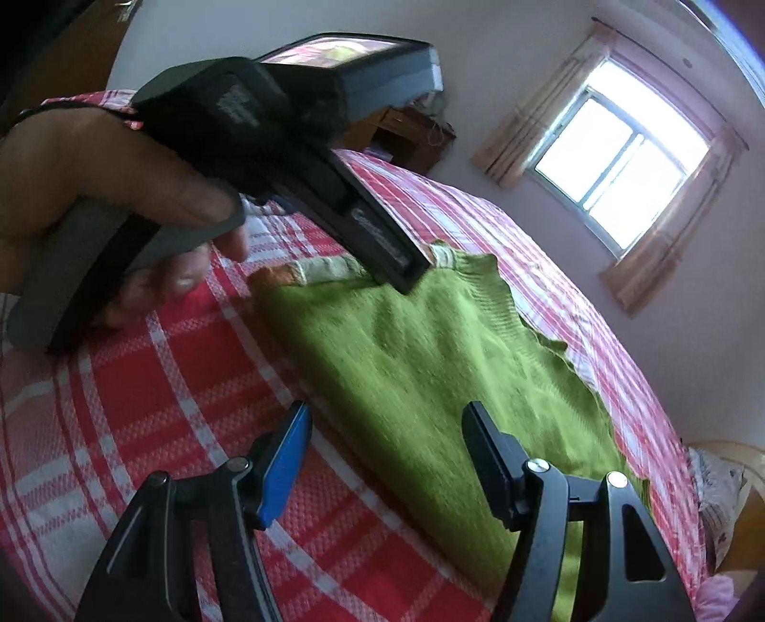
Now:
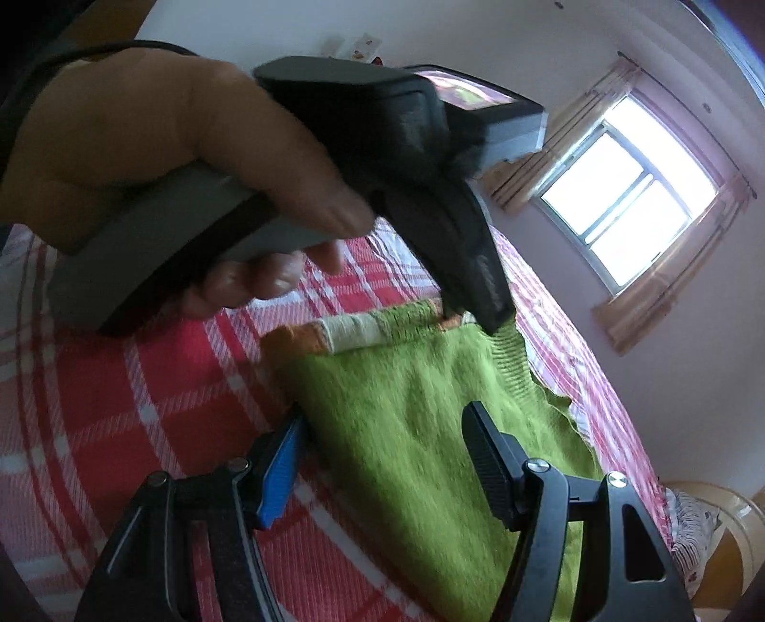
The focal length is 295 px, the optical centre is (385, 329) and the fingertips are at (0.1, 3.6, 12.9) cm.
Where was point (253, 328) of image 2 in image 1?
[243, 274]
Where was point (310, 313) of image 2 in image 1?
[288, 256]
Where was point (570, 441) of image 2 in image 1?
[566, 380]
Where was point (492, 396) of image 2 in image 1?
[469, 331]
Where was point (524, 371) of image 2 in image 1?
[512, 314]
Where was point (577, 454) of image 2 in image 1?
[576, 394]
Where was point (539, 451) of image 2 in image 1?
[527, 382]
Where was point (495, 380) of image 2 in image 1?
[475, 316]
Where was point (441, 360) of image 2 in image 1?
[414, 294]
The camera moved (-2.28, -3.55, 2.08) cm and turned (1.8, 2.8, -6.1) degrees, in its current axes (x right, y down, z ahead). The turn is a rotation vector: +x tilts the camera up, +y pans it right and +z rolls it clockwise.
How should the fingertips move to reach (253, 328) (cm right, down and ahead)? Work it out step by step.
Match in image 1: (243, 274)
Lens distortion: too large to triangulate
Estimated depth: about 13.4 cm
Right of the camera: about -6.5 cm
Down from the camera: about 0.0 cm
From the fingertips = (right, down, depth) - fingertips = (-6.5, 0.0, 13.4) - (0.1, 3.6, 12.9) = (-6.6, -3.6, 0.5) cm
Between the fingers? no
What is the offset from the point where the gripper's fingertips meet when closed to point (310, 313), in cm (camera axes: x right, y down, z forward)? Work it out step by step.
Match in image 1: (288, 256)
Lens distortion: too large to triangulate
Estimated depth: about 16.8 cm
Right of the camera = (x - centre x) * depth / focal length = (310 - 385) * 16.8 / 295 = -4.3 cm
Down from the camera = (y - centre y) * depth / focal length = (313 - 329) * 16.8 / 295 = -0.9 cm
From the fingertips = (right, down, depth) - fingertips = (-4.3, -0.9, 16.8) - (0.1, 3.6, 12.9) = (-4.4, -4.5, 3.9) cm
Between the fingers? no
